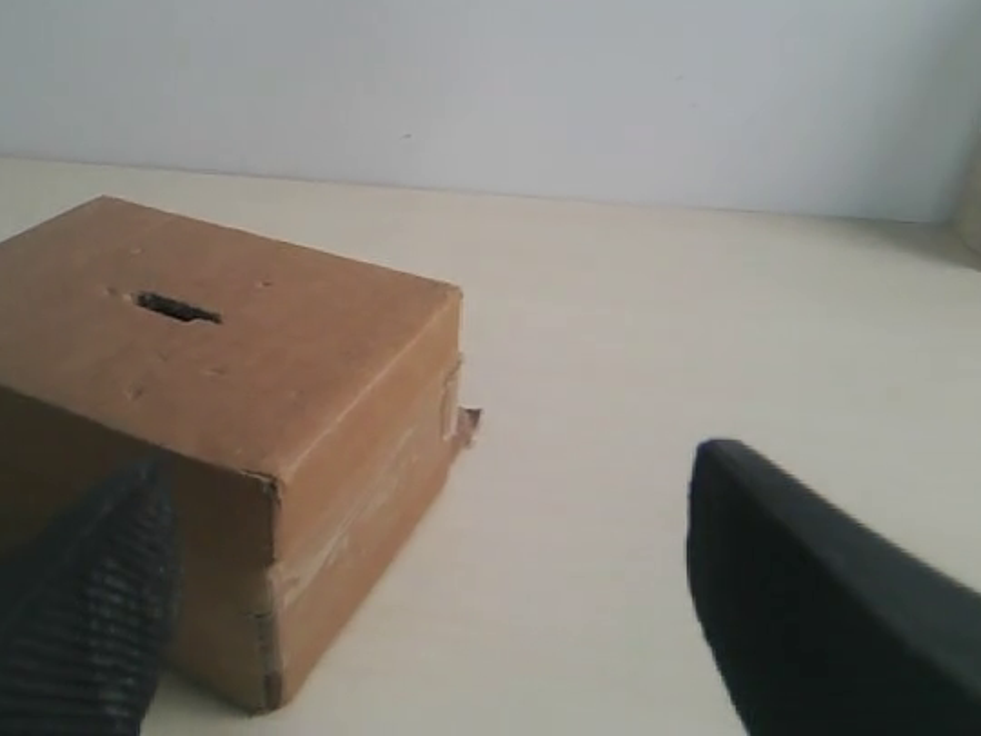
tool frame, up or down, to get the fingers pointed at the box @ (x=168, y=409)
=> Down.
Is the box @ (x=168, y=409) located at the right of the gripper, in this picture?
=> Nope.
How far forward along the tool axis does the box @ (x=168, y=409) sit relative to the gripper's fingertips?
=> 6.1 inches.
